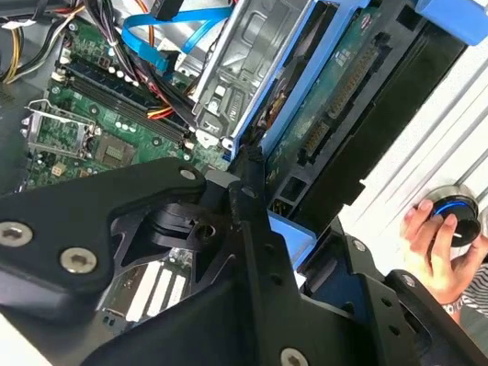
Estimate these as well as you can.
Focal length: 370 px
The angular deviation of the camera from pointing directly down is 28°.
